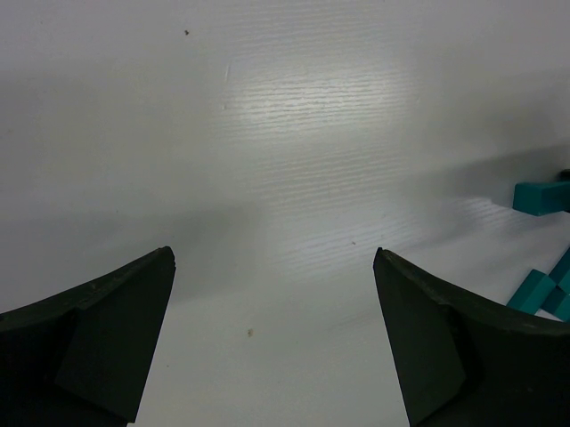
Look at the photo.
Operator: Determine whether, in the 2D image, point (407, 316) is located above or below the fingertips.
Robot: Below.
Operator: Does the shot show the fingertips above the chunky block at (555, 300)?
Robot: Yes.
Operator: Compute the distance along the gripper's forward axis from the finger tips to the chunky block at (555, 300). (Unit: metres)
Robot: 0.071 m.
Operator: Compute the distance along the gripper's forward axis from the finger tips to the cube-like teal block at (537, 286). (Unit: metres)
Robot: 0.080 m.
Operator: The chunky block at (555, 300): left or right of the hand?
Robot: Right.
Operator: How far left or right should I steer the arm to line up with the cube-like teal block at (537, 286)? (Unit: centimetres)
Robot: Right 25.3 cm.
